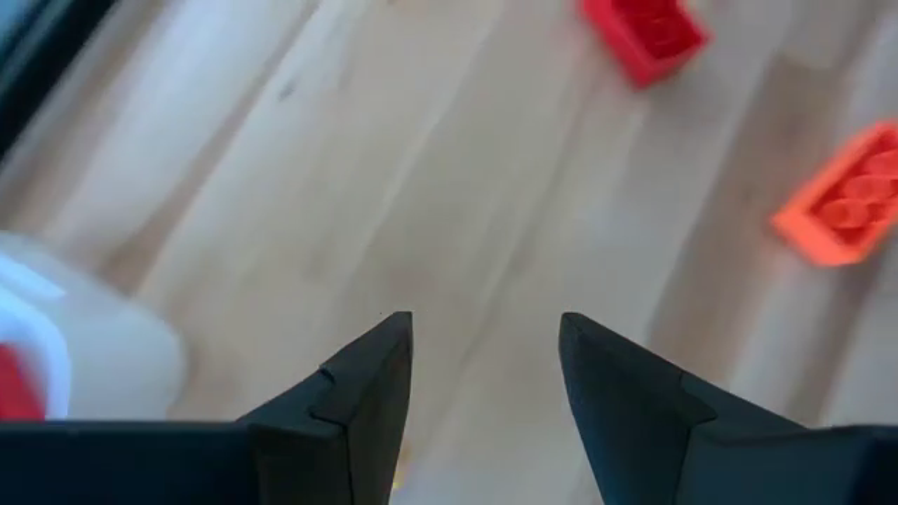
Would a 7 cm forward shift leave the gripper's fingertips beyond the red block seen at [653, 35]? No.
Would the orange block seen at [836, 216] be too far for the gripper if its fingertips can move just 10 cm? Yes.
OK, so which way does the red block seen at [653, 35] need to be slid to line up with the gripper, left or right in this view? left
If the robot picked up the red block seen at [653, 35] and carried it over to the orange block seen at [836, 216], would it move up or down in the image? down
